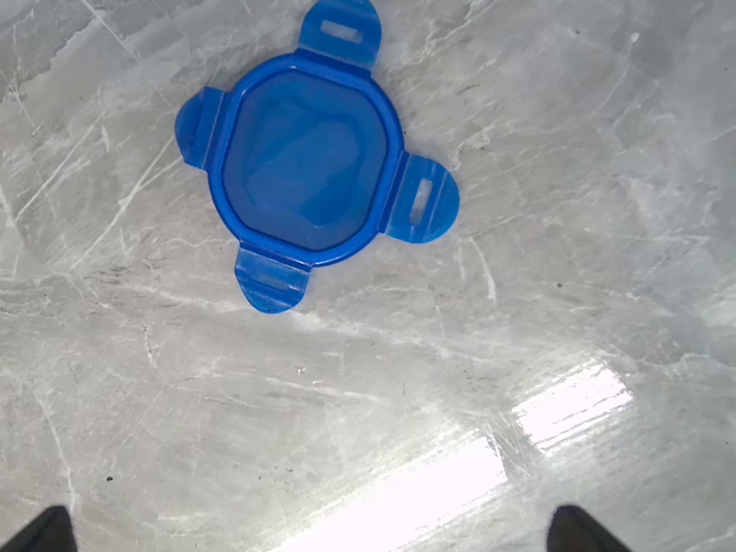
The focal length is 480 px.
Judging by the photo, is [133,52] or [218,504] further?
[218,504]

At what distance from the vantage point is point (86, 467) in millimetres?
242

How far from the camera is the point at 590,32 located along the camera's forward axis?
7.99 inches

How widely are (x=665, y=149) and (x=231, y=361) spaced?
0.669 feet

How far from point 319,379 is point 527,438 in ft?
0.31

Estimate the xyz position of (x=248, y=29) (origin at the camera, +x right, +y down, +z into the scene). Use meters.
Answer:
(-0.056, -0.105, 0.213)

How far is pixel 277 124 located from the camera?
0.679 ft

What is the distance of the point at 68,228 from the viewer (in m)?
0.23

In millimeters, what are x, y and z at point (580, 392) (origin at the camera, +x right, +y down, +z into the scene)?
(88, 45, 220)

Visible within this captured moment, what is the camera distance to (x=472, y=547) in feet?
0.76

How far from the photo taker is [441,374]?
0.22m

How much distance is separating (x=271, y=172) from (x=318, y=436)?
0.12m

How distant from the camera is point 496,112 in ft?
0.69

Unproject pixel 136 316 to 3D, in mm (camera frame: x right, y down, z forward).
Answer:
(-117, 19, 231)

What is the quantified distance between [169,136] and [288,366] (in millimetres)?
118

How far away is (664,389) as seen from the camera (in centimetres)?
21.7

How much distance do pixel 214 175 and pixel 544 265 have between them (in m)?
0.15

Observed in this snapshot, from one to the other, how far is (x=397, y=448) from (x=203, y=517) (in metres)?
0.10

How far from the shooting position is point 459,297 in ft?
0.72

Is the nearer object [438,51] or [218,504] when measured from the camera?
[438,51]

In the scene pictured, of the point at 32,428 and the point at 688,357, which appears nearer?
the point at 688,357
